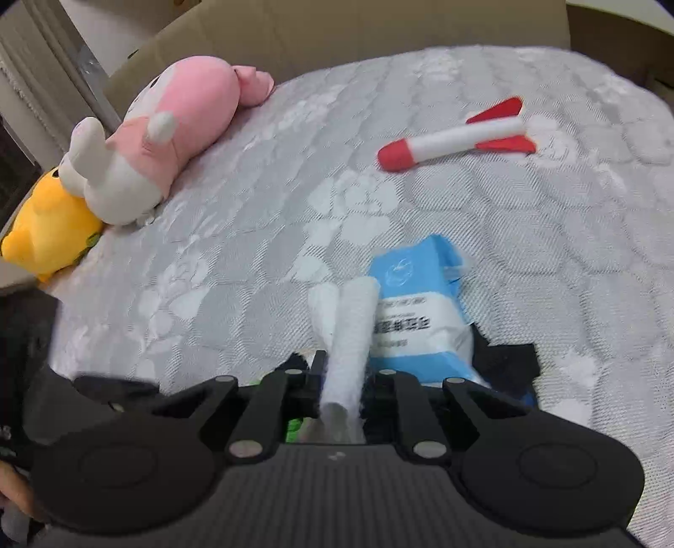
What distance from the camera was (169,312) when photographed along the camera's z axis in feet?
1.059

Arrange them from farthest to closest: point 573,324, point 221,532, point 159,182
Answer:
point 159,182 → point 573,324 → point 221,532

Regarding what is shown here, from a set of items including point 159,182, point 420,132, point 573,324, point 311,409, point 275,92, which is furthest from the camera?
point 275,92

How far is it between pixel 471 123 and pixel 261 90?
1.623ft

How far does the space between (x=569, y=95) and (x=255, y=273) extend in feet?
1.605

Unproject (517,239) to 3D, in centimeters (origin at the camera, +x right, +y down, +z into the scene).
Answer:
(14.4, -3.7, 22.2)

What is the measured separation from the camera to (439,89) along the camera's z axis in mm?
393

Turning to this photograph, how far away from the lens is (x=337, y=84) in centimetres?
52.3

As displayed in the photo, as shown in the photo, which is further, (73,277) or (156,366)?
(73,277)

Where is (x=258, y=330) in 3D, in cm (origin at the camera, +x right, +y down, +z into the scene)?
(-7.2, 4.0, 26.7)

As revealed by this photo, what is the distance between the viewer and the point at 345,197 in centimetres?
32.0

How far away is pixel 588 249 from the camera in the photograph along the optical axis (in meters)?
0.189

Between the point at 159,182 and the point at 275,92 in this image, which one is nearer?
the point at 159,182

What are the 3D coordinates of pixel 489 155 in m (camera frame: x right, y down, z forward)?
(0.158, -0.136, 0.280)

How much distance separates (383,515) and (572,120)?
43.0 cm

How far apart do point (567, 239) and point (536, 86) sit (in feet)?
1.011

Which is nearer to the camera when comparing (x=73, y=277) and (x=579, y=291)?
(x=579, y=291)

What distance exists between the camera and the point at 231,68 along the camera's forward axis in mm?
479

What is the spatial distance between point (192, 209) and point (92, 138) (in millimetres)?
215

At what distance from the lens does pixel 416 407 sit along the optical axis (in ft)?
0.242

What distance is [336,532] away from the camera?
36 mm

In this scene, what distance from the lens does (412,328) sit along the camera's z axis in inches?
6.35

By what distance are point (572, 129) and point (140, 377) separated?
1.870ft
